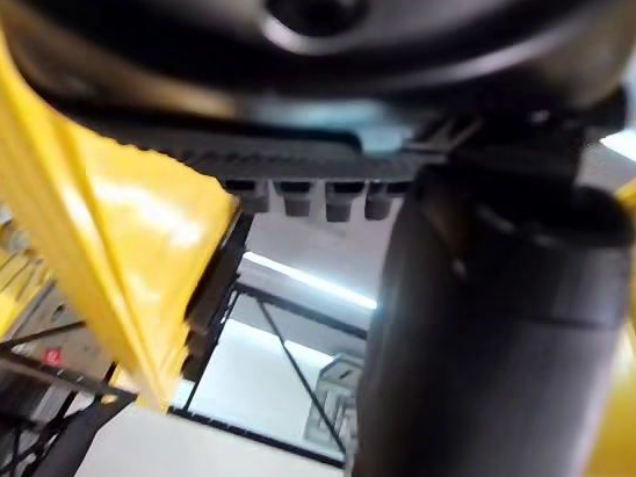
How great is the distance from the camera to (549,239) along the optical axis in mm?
42

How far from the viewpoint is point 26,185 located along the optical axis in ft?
0.54

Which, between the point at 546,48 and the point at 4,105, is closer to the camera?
the point at 546,48

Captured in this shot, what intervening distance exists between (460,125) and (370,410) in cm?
5.6

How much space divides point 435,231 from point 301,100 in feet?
0.09

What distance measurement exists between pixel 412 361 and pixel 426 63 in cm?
4.5

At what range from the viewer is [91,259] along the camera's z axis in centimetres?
23.3

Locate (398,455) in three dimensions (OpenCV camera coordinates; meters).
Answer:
(0.014, 0.038, 0.060)

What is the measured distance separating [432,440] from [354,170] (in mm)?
50

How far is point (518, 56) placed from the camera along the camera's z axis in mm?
48

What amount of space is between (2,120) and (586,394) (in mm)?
187

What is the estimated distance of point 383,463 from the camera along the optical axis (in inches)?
2.52

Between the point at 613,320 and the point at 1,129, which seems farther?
the point at 1,129

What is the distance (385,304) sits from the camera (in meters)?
0.07

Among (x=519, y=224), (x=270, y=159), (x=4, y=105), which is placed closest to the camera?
(x=519, y=224)

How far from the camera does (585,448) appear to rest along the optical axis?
50 mm

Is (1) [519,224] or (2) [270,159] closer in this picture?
(1) [519,224]

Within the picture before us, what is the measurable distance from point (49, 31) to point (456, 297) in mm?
66

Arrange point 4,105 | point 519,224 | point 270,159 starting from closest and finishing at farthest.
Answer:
point 519,224, point 270,159, point 4,105

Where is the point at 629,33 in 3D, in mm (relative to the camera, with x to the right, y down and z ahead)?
(44, -29, 48)

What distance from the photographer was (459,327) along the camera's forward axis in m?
0.05

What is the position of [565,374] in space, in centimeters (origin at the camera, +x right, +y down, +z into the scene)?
(3.3, 1.8, 4.5)

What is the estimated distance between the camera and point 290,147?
2.41 inches
